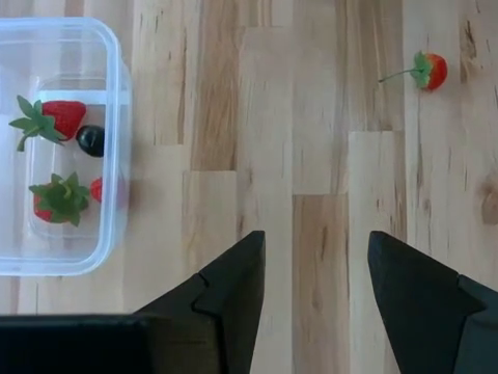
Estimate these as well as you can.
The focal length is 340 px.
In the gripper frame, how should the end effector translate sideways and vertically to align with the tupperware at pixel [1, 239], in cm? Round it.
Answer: Go 25cm left and 8cm down.
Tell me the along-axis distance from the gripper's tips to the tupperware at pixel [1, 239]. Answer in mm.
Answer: About 144mm along the axis.
